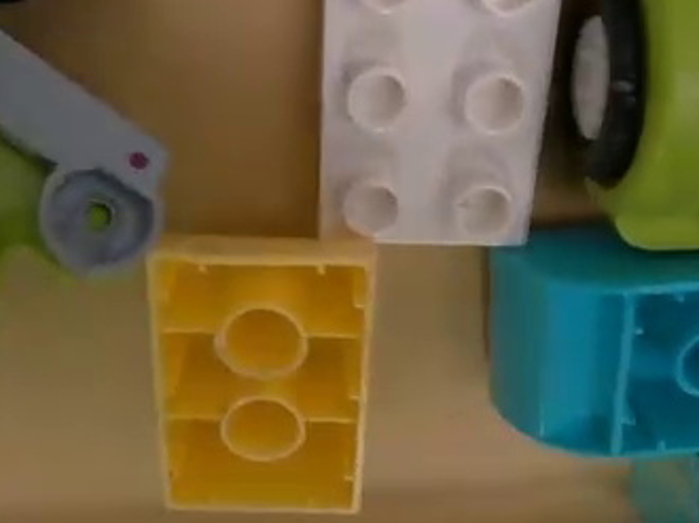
Let me know how far beyond the spot at pixel (539, 278) the spot at pixel (409, 488) sits along the viewing direction. No need to be exact. Answer in a sentence.

Relative to the spot at pixel (539, 278), the spot at pixel (409, 488) is further back by 4cm.

Along the viewing direction, how far away is the spot at pixel (672, 138)? No need to be exact. Answer in a sentence.

The distance from the camera to the spot at pixel (672, 138) is 10cm.

how far apart the spot at pixel (409, 488) and the spot at pixel (539, 278)
No need to be exact. Answer in a sentence.

The spot at pixel (409, 488) and the spot at pixel (539, 278) sit about 6cm from each other.

How far is the spot at pixel (469, 98) from where the picture was taken? No need to be exact. Answer in a sentence.

The estimated depth of the spot at pixel (469, 98) from the camera is 12cm.

Tell me which of the spot at pixel (280, 164) and the spot at pixel (655, 157) is more distant from the lens. Answer in a sentence.

Of the pair the spot at pixel (280, 164) and the spot at pixel (655, 157), the one farther out is the spot at pixel (280, 164).

What's the camera depth reading for the spot at pixel (589, 87)? No need to be exact. Answer in a sentence.

The distance from the camera to the spot at pixel (589, 87) is 11cm.

